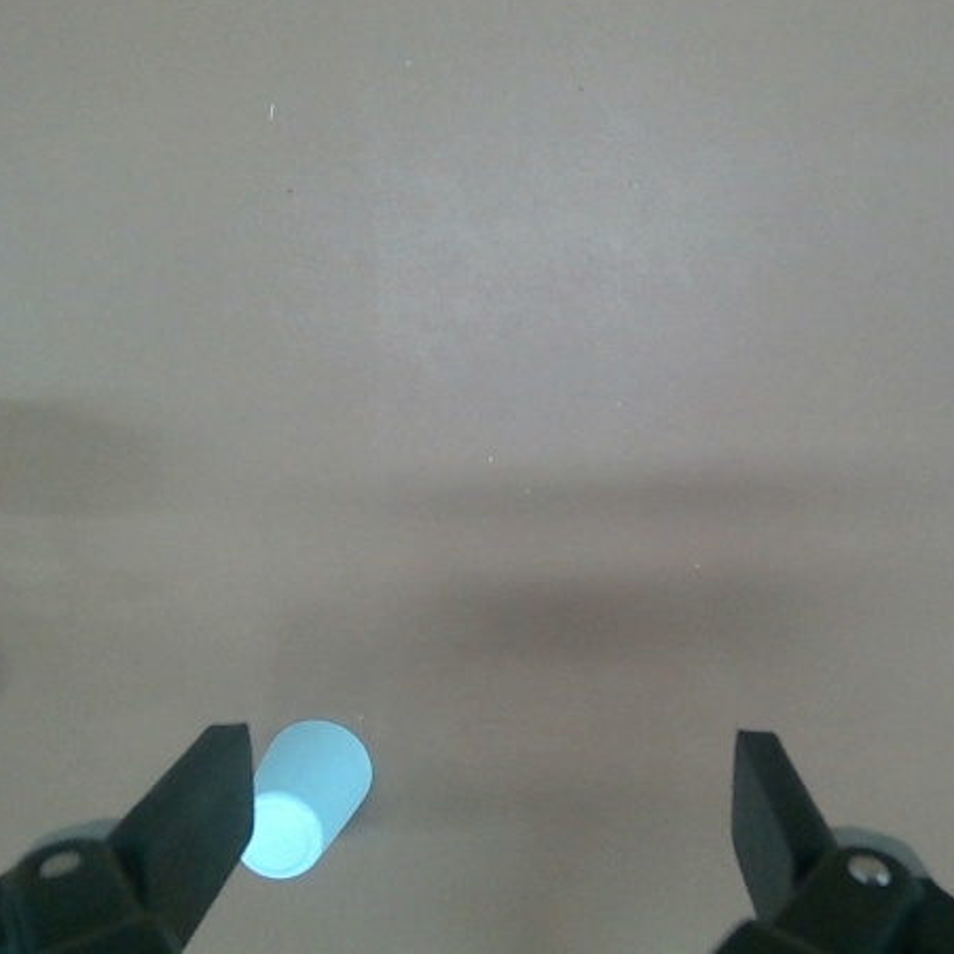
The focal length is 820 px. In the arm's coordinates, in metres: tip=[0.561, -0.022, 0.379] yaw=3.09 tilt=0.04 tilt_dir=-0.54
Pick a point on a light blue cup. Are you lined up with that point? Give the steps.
Light blue cup: pixel (312, 779)
Where the gripper would land: (552, 482)
Gap right in the image ≈ -0.152 m
Gap up in the image ≈ -0.180 m
Image right, in the arm's axes = (cos(yaw), sin(yaw)) = (cos(3.09), sin(3.09)) = (-0.999, 0.052)
Image up, in the arm's axes = (-sin(yaw), cos(yaw)) = (-0.052, -0.999)
Move = gap right · image right + gap up · image up = -0.152 · (-0.999, 0.052) + (-0.180) · (-0.052, -0.999) = (0.161, 0.172) m
New position = tip + move = (0.561, -0.022) + (0.161, 0.172) = (0.722, 0.150) m
Distance to move = √(0.161² + 0.172²) = 0.236 m
Lined up (within 0.02 m)? 0.236 ≥ 0.02, so no
